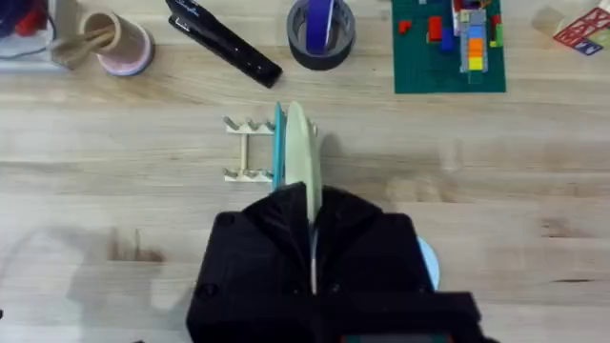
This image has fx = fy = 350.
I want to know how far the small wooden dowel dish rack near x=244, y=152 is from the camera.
Around 495 mm.
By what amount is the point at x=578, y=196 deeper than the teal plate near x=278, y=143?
Just about 103 mm.
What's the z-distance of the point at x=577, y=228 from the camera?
The camera is 482 mm from the point at x=577, y=228.
